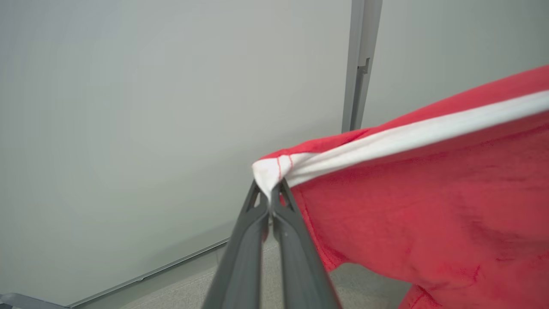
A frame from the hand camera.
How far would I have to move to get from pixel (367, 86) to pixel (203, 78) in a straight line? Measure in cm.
It comes to 36.7 cm.
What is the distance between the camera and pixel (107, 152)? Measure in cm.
Estimated at 34.6 cm.
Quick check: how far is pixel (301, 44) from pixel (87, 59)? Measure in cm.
About 31.9 cm apart.
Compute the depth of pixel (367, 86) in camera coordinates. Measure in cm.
Pixel (367, 86) sits about 49.0 cm away.
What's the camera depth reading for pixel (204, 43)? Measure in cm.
It's about 30.8 cm away.
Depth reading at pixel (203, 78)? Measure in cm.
It's about 33.8 cm away.
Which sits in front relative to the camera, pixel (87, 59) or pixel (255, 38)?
Pixel (87, 59) is the nearer one.
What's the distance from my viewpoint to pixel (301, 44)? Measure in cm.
Its depth is about 36.9 cm.
